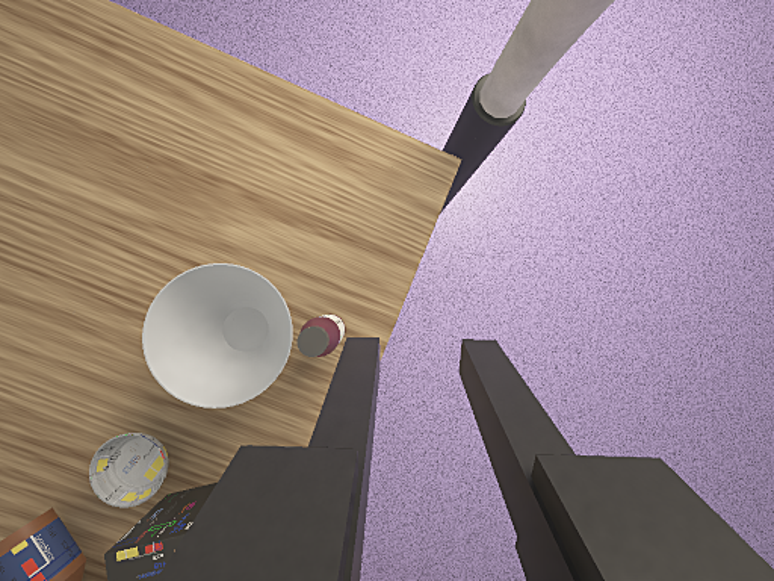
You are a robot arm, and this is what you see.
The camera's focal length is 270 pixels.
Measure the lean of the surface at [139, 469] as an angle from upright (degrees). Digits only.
90
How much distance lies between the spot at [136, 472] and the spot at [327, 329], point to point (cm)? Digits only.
36.0
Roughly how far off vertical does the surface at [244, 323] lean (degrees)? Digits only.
90
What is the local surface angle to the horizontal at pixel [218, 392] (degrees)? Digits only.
56
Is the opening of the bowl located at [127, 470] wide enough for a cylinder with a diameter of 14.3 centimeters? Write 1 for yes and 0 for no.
0
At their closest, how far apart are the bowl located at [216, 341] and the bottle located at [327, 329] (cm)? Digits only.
1.3
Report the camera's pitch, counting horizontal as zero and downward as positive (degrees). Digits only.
85
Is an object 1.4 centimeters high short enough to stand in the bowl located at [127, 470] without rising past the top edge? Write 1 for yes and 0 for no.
1
